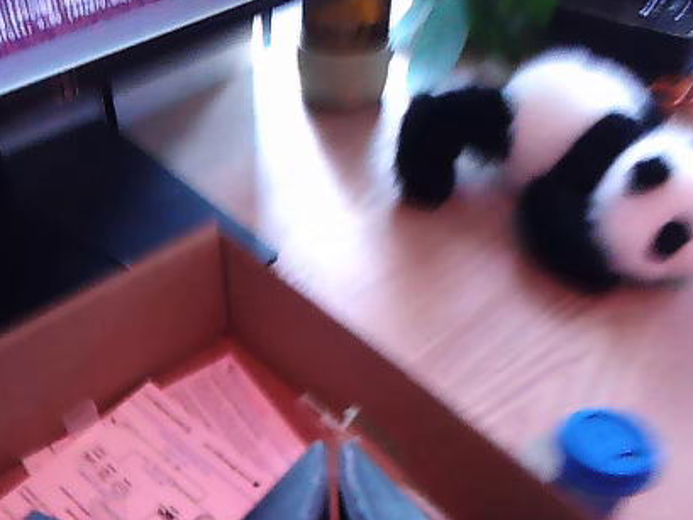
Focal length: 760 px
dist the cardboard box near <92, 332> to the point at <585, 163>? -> The actual distance between the cardboard box near <92, 332> and the point at <585, 163> is close to 25.9 cm.
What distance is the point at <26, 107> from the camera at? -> Looking through the camera, the point at <26, 107> is about 30.1 cm away.
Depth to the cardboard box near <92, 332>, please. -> Measured from the camera, the cardboard box near <92, 332> is 29.7 cm away.
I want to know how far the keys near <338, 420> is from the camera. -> The keys near <338, 420> have a depth from the camera of 32.7 cm.
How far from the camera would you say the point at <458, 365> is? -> The depth at the point at <458, 365> is 36.3 cm.
